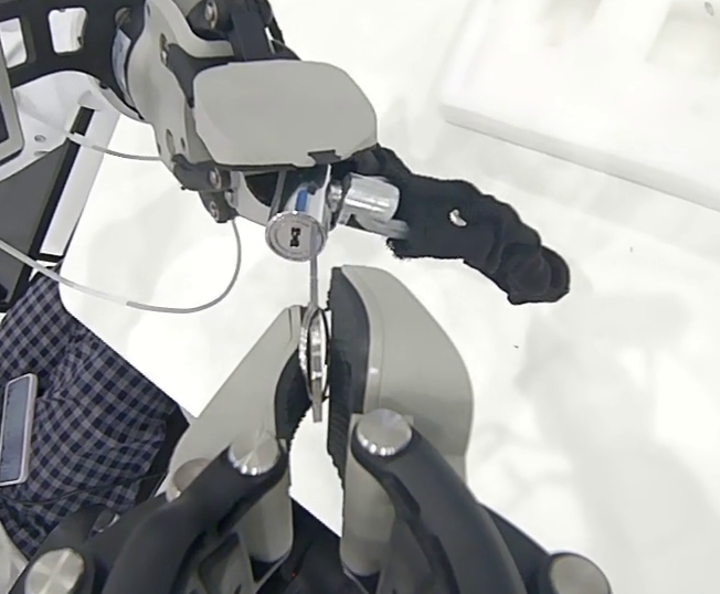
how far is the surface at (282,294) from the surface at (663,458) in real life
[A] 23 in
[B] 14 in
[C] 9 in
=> [B] 14 in
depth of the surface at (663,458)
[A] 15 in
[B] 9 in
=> [A] 15 in
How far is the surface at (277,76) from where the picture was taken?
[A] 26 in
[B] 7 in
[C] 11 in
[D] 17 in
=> [B] 7 in
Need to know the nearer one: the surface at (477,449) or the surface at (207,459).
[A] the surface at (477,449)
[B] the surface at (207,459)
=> [B] the surface at (207,459)
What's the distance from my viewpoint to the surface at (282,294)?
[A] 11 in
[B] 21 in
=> [B] 21 in
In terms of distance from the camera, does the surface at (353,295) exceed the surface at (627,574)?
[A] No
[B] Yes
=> [A] No
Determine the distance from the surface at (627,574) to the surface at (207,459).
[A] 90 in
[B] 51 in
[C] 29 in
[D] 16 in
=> [D] 16 in
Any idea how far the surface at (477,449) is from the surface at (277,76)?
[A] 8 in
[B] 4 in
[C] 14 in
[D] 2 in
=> [C] 14 in
